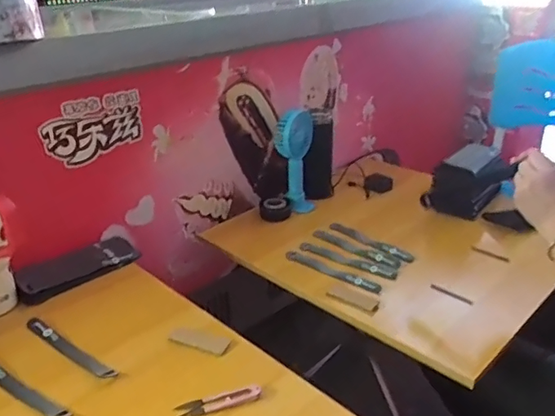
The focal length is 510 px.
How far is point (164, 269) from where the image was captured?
1.077 meters

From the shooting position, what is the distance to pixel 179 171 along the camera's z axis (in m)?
1.035

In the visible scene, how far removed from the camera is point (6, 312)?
769mm

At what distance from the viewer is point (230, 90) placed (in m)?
1.037

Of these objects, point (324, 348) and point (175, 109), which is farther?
point (324, 348)

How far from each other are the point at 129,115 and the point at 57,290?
1.080 feet

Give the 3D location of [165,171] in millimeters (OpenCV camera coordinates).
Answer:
(-225, -73, 1011)

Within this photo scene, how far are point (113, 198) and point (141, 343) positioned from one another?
350 mm

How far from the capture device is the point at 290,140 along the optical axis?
106.8 cm

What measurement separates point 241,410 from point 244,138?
0.656 m

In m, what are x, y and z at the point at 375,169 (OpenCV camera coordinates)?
(0.236, -0.094, 1.236)

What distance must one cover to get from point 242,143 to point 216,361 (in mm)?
573

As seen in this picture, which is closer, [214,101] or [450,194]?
[214,101]

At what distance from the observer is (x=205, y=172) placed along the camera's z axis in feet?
3.559

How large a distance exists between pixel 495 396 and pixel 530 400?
55 millimetres

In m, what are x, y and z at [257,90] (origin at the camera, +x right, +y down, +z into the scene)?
(-0.044, -0.252, 1.094)

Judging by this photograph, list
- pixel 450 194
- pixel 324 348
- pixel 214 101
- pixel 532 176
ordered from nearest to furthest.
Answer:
pixel 532 176 < pixel 214 101 < pixel 450 194 < pixel 324 348

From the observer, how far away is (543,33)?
1.378m

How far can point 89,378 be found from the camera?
2.122ft

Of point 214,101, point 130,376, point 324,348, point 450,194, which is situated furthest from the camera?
point 324,348

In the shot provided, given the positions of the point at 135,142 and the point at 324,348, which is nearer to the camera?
the point at 135,142

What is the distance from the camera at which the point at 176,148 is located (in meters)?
1.009

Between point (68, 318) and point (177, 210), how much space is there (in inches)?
14.27
